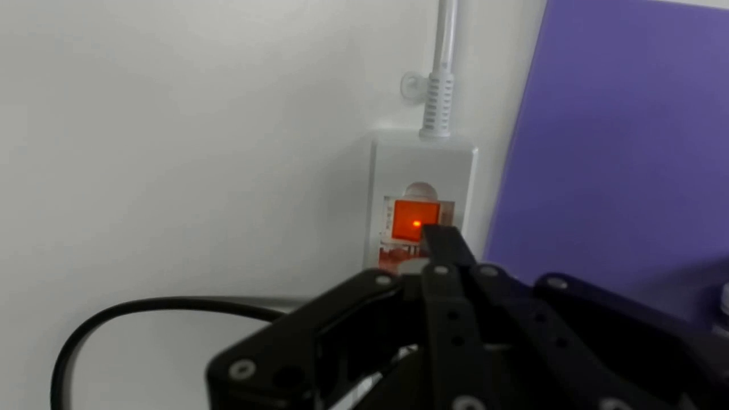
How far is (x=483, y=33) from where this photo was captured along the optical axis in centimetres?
21.2

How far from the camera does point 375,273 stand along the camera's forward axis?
0.399ft

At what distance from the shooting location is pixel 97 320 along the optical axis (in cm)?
27.1

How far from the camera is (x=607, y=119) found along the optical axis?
0.721 ft

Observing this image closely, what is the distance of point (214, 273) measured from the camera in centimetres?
25.8

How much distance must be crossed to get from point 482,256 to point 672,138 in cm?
11.7

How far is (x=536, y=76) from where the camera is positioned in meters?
0.22

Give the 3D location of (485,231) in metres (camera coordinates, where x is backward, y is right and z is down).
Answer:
(-0.242, 0.068, 0.014)

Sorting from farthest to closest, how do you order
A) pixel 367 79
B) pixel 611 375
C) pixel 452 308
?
pixel 367 79
pixel 452 308
pixel 611 375

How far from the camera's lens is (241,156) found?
23.6 centimetres

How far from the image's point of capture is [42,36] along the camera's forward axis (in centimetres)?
22.3

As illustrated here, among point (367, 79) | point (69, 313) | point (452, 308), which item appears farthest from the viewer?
point (69, 313)

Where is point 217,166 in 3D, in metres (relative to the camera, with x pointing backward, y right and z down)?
(-0.238, -0.085, -0.023)

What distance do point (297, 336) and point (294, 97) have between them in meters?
0.16

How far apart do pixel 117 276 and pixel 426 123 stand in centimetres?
21.2

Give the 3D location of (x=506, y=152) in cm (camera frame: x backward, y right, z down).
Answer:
(-22.8, 7.6, -3.0)

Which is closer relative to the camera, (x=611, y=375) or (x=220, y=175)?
(x=611, y=375)

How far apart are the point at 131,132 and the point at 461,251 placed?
7.76 inches

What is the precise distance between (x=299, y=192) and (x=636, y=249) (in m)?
0.20

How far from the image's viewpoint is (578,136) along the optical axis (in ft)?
0.73

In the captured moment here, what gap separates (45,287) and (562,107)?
32.9 centimetres

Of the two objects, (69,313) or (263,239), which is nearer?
(263,239)

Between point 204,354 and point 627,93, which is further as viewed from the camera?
point 204,354
